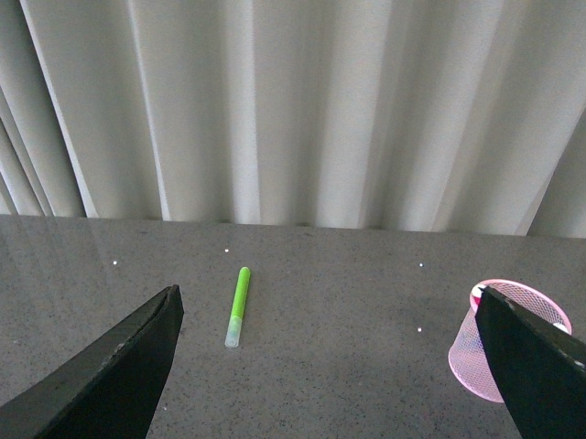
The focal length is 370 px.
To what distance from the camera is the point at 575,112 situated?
53.9 centimetres

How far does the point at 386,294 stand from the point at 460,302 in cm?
10.4

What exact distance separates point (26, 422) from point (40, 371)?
42.4cm

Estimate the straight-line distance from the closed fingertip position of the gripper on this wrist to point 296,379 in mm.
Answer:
331

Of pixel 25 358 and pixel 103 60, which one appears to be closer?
pixel 25 358

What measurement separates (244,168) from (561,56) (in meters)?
0.494

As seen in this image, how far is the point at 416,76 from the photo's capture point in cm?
56.8

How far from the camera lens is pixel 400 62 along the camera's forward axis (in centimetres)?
54.3

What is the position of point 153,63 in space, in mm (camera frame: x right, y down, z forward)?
(-193, -223, 502)

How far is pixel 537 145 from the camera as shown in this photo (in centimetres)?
58.3

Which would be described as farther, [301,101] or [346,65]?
[301,101]

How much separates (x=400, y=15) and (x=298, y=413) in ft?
1.668

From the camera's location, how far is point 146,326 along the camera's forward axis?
0.079 metres

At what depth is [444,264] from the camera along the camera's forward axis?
23.18 inches

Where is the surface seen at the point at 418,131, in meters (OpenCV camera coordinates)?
(0.209, -0.155, 0.602)

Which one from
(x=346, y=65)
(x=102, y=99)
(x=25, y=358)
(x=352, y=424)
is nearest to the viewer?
(x=352, y=424)

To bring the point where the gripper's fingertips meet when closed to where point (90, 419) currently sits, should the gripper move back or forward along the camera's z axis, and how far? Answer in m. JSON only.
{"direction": "back", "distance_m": 0.039}

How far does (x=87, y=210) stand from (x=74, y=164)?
3.77 inches

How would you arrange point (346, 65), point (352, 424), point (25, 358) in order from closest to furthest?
1. point (352, 424)
2. point (25, 358)
3. point (346, 65)

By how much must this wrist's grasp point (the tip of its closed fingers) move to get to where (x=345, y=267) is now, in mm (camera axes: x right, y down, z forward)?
(74, 45, 468)

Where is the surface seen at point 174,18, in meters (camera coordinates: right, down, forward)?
(-0.159, -0.277, 0.486)

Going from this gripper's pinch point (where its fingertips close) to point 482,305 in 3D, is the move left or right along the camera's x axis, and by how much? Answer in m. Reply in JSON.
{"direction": "right", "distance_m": 0.042}

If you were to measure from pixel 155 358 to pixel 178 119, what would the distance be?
1.751 feet

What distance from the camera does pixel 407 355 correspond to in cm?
43.3

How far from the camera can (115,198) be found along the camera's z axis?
0.649m

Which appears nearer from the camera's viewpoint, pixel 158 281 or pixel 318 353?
pixel 318 353

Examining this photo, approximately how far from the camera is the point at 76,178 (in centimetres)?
61.6
